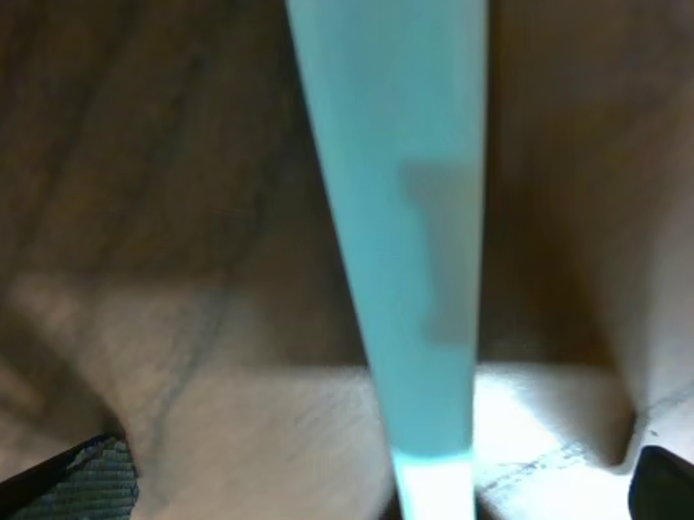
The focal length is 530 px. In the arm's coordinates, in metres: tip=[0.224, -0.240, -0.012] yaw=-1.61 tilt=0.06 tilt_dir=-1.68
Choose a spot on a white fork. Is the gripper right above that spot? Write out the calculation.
White fork: at (390, 51)
Where the gripper would land: (371, 475)
Gap right in the picture ≈ 0.001 m
Gap up in the picture ≈ 0.071 m
Picture right, in the arm's axes = (cos(yaw), sin(yaw)) = (cos(-1.61), sin(-1.61)) = (-0.039, -0.999)
Picture up, in the arm's axes = (-sin(yaw), cos(yaw)) = (0.999, -0.039)
Move = gap right × picture right + gap up × picture up = 0.001 × (-0.039, -0.999) + 0.071 × (0.999, -0.039) = (0.071, -0.004) m
New position = tip + move = (0.224, -0.240) + (0.071, -0.004) = (0.295, -0.244) m
Length of the move = √(0.071² + (-0.004)²) = 0.071 m
Lined up (within 0.02 m)? 0.071 ≥ 0.02, so no
